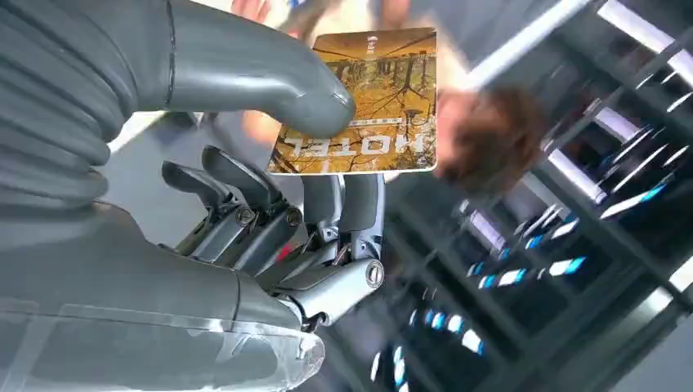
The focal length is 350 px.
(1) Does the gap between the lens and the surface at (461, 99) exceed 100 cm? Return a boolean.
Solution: False
